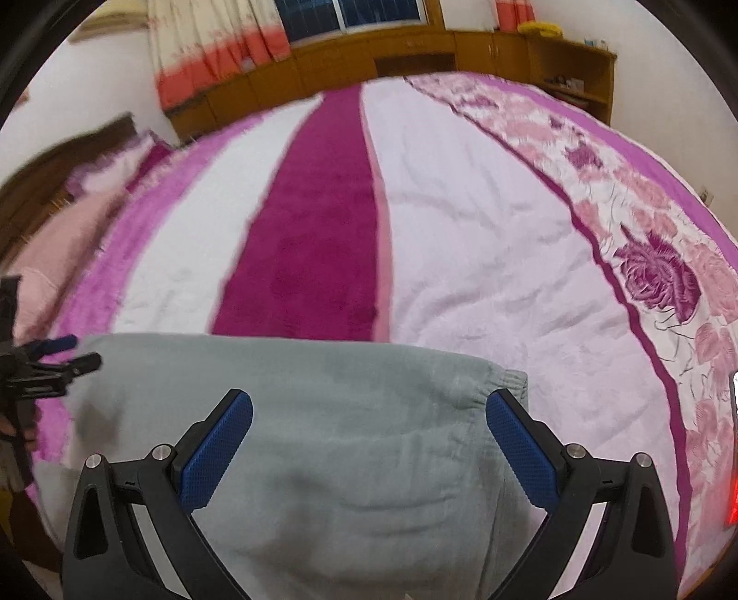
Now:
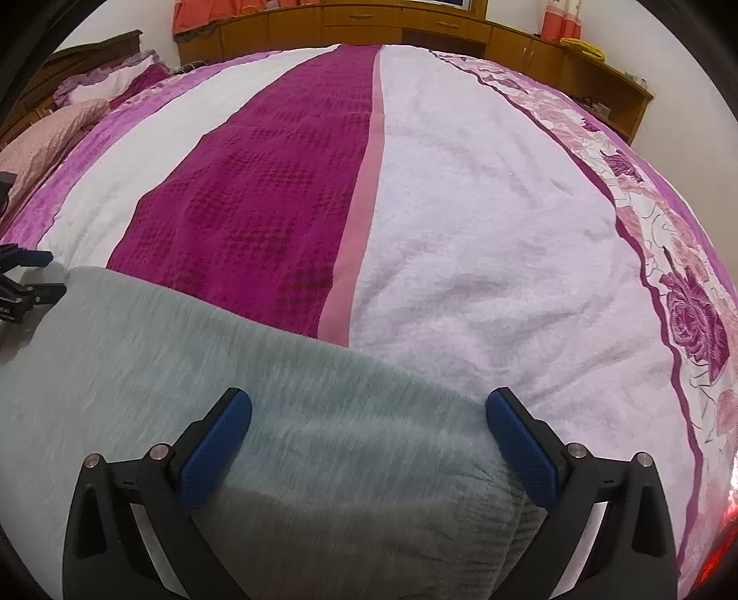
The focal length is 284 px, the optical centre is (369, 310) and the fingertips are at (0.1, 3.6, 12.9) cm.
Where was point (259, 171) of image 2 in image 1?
[310, 251]
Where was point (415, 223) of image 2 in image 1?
[419, 269]
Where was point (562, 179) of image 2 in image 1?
[524, 199]
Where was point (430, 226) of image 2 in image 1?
[429, 268]
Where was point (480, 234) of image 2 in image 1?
[461, 267]
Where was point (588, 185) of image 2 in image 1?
[547, 194]
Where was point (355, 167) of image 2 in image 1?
[374, 236]
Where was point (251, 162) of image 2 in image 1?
[301, 244]
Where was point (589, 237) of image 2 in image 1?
[544, 243]
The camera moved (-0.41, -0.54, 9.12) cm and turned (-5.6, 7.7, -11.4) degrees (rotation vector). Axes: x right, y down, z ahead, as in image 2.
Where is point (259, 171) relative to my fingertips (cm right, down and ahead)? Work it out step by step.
Same point in image 1: (310, 251)
Lens distortion: too large to triangulate
Depth ≈ 16.7 cm
Right of the camera ≈ -7.5 cm
Down from the camera ≈ -9.5 cm
From the fingertips = (right, down, depth) − fingertips = (-7.5, -9.5, 16.7) − (0.1, 3.6, 12.9) = (-7.6, -13.1, 3.8) cm
Between the fingers? no
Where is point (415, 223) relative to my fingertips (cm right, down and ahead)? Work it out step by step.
Same point in image 1: (419, 269)
Lens distortion: too large to triangulate
Depth ≈ 13.7 cm
Right of the camera = (x − centre x) × depth ÷ focal length = (415 − 369) × 13.7 ÷ 284 = 2.2 cm
Down from the camera = (y − centre y) × depth ÷ focal length = (223 − 310) × 13.7 ÷ 284 = -4.2 cm
From the fingertips = (right, down, depth) − fingertips = (2.2, -4.2, 13.7) − (0.1, 3.6, 12.9) = (2.1, -7.8, 0.8) cm
Between the fingers? no
